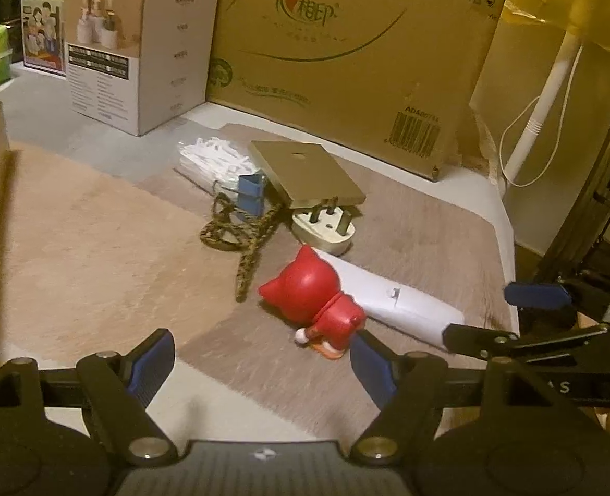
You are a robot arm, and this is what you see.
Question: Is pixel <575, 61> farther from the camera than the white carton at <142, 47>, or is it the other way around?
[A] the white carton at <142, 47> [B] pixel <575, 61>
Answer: [B]

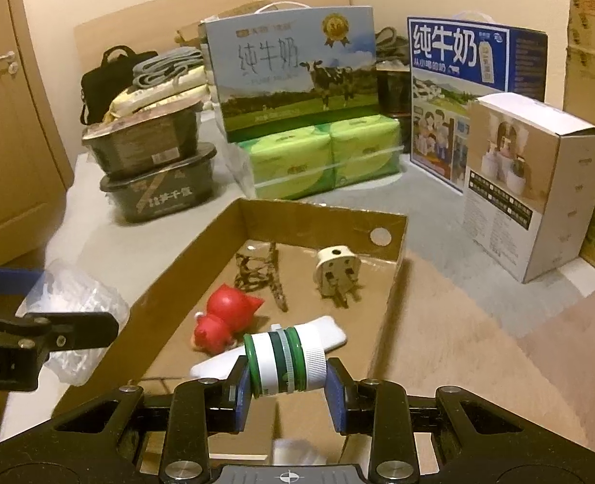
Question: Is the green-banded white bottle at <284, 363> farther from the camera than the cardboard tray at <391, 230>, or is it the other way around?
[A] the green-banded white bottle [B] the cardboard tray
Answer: [B]

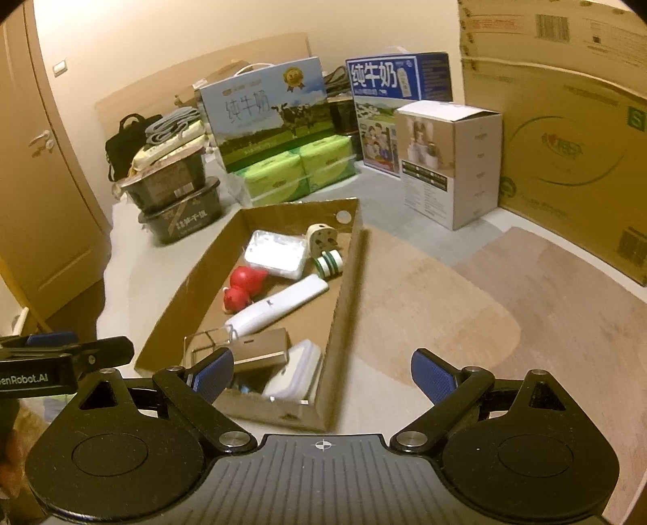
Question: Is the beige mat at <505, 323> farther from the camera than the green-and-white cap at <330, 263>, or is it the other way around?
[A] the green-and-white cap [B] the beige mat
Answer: [A]

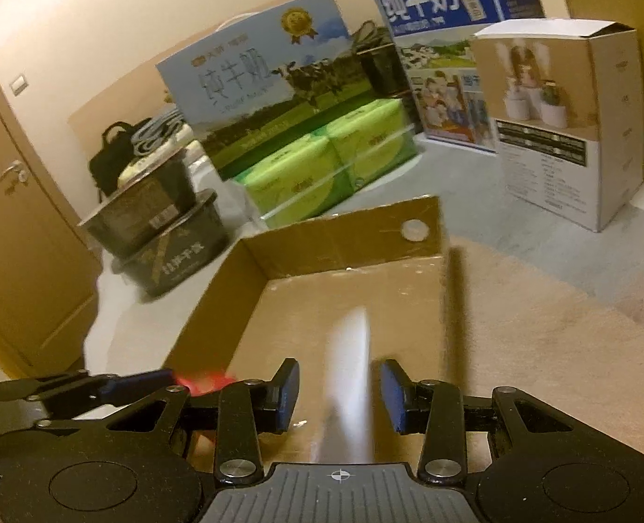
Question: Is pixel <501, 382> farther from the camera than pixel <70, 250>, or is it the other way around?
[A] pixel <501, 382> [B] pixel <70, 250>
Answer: [B]

